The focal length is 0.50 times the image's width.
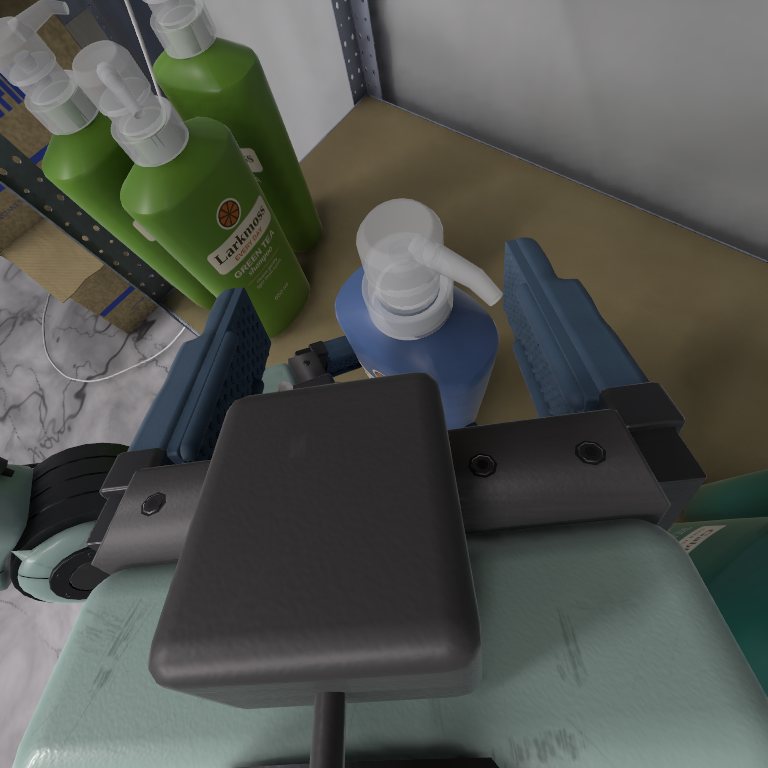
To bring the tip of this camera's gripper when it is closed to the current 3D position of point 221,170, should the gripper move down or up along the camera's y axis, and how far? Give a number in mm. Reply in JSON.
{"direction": "up", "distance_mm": 114}

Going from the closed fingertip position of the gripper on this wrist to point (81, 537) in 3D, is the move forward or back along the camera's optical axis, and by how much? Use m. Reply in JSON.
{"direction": "forward", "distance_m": 0.032}

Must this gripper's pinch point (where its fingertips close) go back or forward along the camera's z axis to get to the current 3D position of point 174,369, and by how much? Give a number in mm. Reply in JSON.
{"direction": "back", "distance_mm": 34}

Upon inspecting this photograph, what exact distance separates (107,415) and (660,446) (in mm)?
1191

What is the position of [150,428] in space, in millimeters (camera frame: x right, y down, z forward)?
(-60, 11, 104)

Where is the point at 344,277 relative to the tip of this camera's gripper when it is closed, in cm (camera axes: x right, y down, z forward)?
(-4.2, -8.7, 30.3)

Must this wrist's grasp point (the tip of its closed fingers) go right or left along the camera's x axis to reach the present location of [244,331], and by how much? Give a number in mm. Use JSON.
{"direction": "left", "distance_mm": 47}

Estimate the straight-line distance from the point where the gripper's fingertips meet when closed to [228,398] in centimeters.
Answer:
6.7

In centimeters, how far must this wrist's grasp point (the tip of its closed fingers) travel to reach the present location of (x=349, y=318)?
5.8

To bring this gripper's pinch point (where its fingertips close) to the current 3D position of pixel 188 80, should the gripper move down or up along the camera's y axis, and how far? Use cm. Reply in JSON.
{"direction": "up", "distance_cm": 19.4}

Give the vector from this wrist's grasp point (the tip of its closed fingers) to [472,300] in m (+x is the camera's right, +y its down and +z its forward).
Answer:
(0.048, -0.009, 0.051)

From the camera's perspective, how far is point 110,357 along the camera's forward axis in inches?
41.91

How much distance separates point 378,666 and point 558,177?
53.8cm

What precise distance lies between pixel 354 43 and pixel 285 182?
0.263 metres

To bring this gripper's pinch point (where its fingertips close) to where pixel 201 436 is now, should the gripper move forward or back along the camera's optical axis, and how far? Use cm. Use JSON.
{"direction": "back", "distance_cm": 5.1}

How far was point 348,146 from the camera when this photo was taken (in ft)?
1.729

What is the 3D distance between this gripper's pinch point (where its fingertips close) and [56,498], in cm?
18.3

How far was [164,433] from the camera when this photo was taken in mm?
101

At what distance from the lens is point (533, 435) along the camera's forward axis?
71mm

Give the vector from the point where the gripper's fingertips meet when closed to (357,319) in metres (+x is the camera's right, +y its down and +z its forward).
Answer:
(-0.011, 0.000, 0.053)
